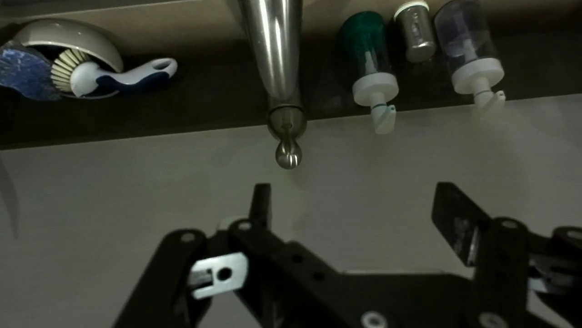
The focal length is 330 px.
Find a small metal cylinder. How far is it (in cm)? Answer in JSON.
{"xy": [411, 17], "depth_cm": 44.3}
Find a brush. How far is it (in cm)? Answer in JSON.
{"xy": [77, 74], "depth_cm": 43.9}
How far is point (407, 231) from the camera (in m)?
0.485
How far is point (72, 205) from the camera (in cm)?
50.4
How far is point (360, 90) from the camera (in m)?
0.431
